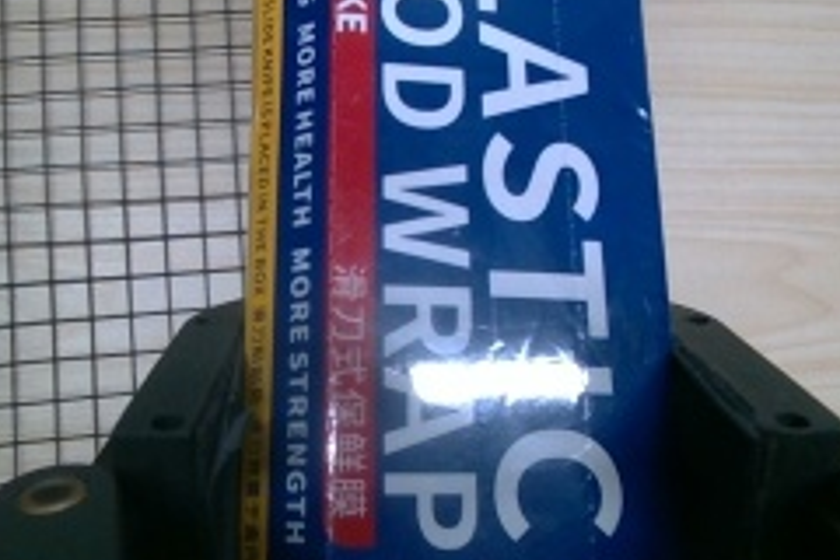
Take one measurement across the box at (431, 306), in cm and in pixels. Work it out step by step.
Real span: about 4.8 cm
Edge pixels: (250, 306), (666, 306)
Apparent span = 666 - 250 = 416 px
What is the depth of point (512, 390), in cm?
8.2
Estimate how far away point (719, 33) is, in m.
0.287
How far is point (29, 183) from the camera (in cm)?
25.6
